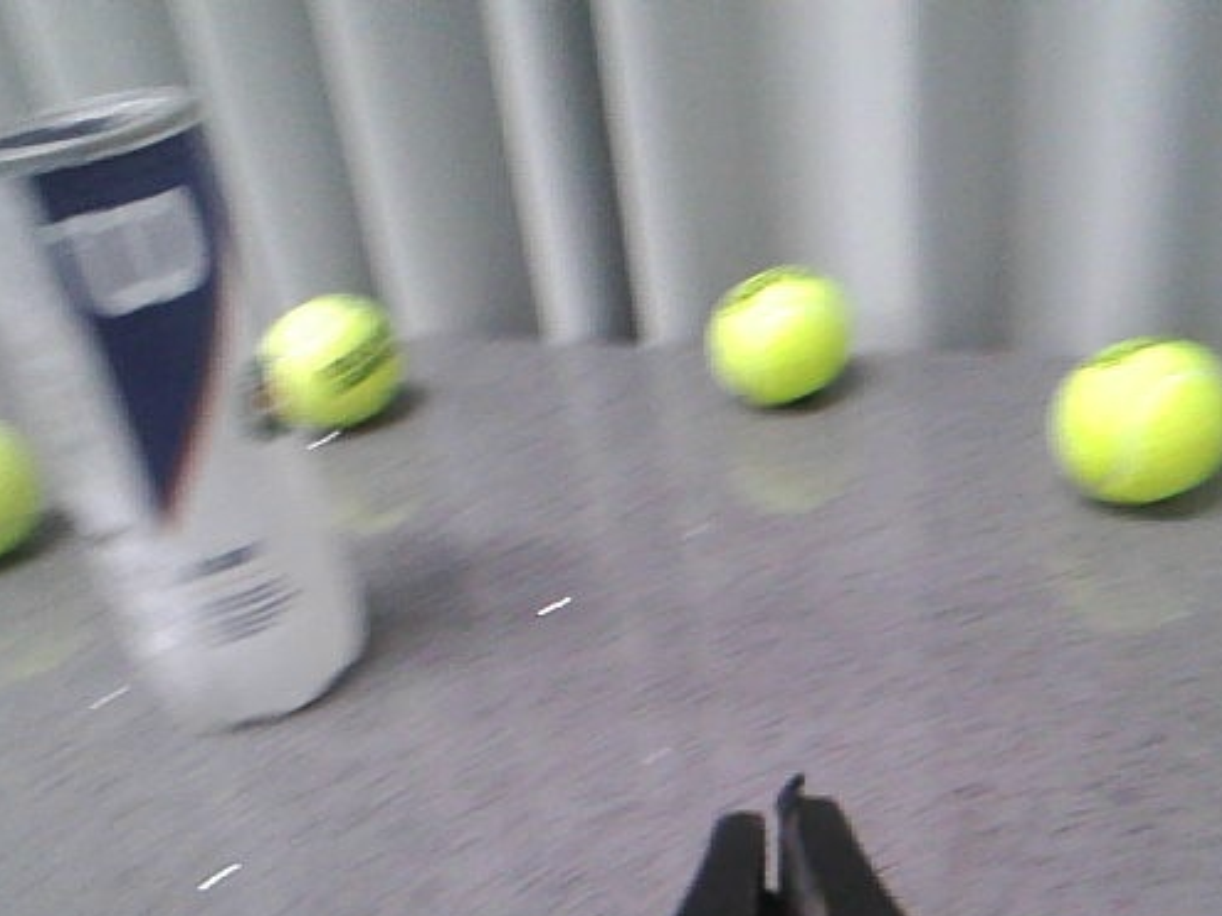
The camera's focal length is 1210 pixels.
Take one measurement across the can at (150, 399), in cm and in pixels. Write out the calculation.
Real size: about 20.8 cm
Edges: (55, 113), (257, 717)
Apparent size = sqrt((257 - 55)^2 + (717 - 113)^2) = 637 px
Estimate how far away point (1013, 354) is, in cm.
65.1
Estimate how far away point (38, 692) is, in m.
0.484
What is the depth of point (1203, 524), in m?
0.489
